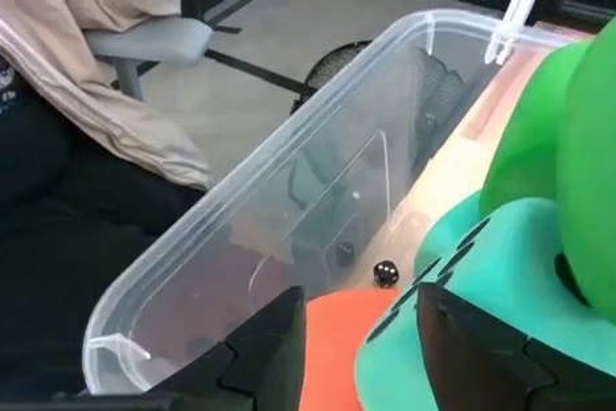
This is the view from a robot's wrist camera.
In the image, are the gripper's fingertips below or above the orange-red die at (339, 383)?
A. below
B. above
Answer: B
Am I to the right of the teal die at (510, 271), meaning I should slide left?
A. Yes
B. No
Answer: B
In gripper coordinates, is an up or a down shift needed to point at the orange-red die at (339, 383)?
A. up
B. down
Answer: B
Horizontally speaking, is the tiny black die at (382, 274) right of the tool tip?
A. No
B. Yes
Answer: B
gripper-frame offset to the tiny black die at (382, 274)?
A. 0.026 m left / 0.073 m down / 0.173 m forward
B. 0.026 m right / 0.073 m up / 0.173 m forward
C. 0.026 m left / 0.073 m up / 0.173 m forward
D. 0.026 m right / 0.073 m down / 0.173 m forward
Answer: D
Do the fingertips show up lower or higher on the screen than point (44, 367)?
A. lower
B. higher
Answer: B
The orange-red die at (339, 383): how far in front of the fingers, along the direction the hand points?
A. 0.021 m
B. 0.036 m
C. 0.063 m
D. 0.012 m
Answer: C
